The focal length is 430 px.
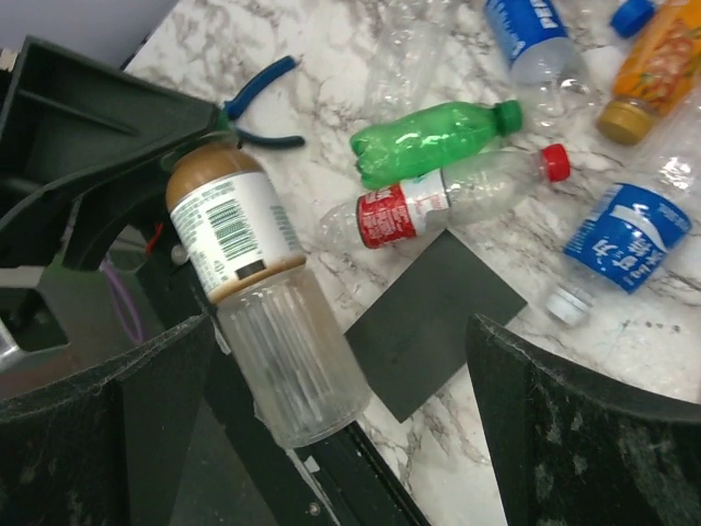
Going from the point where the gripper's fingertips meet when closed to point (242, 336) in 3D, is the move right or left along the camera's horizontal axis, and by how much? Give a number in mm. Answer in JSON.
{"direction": "left", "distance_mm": 44}

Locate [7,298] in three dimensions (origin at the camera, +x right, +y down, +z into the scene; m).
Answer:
(-0.184, 0.017, 0.225)

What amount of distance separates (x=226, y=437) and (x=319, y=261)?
0.749 feet

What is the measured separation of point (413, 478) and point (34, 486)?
0.39 meters

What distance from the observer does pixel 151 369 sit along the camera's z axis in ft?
0.34

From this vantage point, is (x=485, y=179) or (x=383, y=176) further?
(x=383, y=176)

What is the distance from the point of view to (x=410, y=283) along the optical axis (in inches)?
16.09

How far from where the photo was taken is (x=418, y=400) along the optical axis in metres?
0.39

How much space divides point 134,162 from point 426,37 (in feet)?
1.26

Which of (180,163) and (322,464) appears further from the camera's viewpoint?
(322,464)

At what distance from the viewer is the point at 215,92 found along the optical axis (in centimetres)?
57.3

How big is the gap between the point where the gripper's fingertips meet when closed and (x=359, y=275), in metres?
0.31

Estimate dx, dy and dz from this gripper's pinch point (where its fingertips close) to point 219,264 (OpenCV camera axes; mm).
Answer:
(-54, -20, 42)

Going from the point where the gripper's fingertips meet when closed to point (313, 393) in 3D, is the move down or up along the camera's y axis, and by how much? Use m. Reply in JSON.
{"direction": "down", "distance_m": 0.037}

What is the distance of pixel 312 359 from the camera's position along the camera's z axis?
19.0cm

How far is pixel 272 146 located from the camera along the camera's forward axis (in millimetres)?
511

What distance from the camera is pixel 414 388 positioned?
0.39 m

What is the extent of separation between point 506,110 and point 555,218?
10.9 cm

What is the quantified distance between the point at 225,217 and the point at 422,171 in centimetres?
25.3

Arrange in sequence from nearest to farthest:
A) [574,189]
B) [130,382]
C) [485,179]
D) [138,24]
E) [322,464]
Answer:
[130,382] < [485,179] < [574,189] < [322,464] < [138,24]

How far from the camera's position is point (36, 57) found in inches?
7.08

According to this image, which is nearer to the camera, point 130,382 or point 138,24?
point 130,382

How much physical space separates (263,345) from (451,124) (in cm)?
28.6

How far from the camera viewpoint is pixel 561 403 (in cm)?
7.8

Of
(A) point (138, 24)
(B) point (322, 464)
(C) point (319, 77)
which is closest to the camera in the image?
(B) point (322, 464)

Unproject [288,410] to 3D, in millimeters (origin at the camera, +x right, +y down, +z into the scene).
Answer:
(-29, 64, 191)

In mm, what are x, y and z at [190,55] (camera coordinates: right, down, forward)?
(-232, -299, 602)
